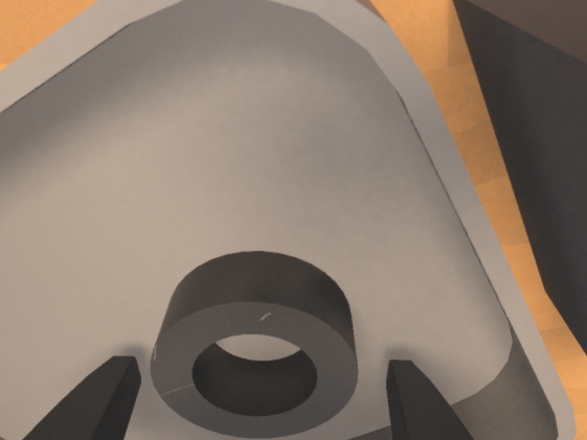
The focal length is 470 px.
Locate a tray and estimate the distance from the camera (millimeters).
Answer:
[229, 175], 111 millimeters

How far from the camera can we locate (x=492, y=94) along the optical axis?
9.2 centimetres

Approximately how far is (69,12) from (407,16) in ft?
0.222

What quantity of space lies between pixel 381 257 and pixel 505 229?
0.033 m

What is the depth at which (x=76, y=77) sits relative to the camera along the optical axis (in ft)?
0.324

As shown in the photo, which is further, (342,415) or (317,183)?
(342,415)

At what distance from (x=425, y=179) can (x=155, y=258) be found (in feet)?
0.235

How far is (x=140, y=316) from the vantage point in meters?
0.136

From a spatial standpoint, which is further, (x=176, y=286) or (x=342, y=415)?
(x=342, y=415)

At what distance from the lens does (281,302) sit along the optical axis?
10.8 cm

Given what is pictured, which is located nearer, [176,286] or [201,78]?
[201,78]

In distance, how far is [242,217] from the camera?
0.117 meters

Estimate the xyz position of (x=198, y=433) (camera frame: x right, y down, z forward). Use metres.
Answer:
(-0.033, 0.075, 0.168)

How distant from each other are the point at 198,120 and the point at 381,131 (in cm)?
4.1

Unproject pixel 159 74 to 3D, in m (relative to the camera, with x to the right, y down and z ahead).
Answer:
(-0.028, -0.030, 0.098)

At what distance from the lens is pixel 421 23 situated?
9.4 centimetres

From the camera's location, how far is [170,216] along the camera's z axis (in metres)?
0.117

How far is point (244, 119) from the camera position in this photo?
10.3 cm
